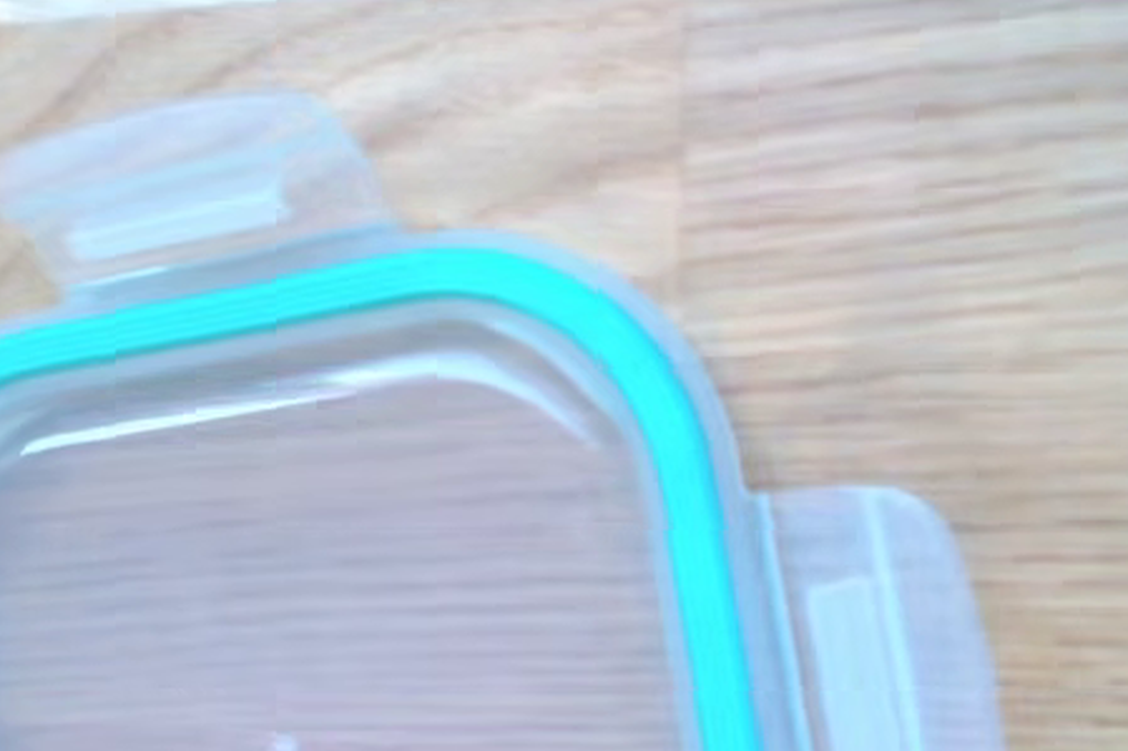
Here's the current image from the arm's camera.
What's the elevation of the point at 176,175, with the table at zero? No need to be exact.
around 0 centimetres

